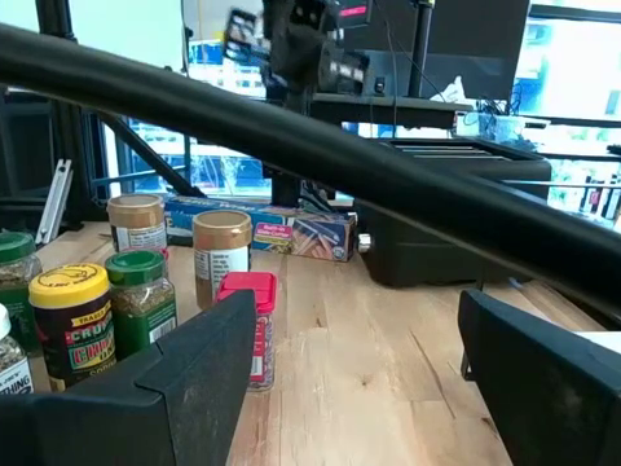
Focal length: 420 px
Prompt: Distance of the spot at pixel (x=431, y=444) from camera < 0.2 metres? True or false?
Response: false

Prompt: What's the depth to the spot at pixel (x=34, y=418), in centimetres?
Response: That's 3.6 centimetres.

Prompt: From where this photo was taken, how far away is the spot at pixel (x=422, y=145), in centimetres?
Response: 69.1 centimetres or so.

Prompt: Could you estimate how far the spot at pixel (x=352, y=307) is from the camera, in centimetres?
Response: It's about 49.4 centimetres away.

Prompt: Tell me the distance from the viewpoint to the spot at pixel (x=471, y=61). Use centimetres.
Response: The camera is 334.0 centimetres from the spot at pixel (x=471, y=61).

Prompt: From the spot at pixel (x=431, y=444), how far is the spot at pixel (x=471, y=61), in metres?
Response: ~3.610 metres

